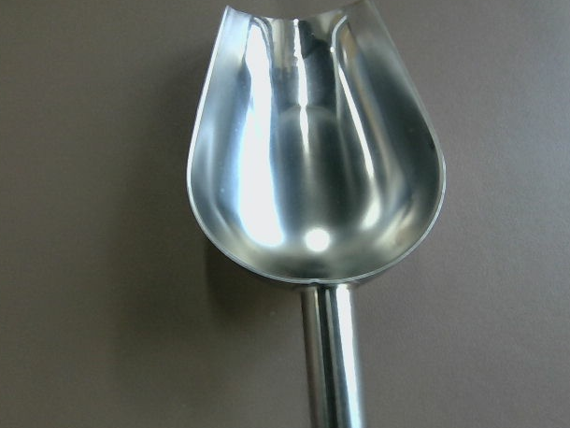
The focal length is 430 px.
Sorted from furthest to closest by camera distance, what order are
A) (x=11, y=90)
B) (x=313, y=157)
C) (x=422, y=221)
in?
(x=11, y=90), (x=313, y=157), (x=422, y=221)

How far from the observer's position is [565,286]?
0.193m

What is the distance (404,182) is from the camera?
0.527 ft

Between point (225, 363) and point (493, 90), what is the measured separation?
0.606ft

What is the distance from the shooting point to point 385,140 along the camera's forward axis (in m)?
0.169

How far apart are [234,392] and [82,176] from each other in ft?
0.409

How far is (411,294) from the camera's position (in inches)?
7.62

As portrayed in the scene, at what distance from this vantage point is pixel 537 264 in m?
0.195

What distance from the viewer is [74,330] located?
194 mm

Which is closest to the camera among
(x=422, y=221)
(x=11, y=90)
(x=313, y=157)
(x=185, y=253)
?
(x=422, y=221)

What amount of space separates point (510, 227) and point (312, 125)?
0.342 ft

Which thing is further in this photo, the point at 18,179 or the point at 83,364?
the point at 18,179

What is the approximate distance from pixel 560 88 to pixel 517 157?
45 millimetres

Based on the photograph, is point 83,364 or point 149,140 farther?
point 149,140

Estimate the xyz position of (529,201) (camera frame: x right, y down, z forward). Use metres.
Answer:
(0.115, -0.006, 0.202)

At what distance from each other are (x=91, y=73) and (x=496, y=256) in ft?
0.718

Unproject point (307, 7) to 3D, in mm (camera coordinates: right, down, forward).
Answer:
(12, -110, 230)

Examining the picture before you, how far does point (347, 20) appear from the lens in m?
0.183

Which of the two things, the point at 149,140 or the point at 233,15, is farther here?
the point at 149,140

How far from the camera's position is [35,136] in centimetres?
21.6

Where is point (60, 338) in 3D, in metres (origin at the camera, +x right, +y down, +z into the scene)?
(-0.100, 0.056, 0.193)

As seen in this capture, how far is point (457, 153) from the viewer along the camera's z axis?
20.9 cm
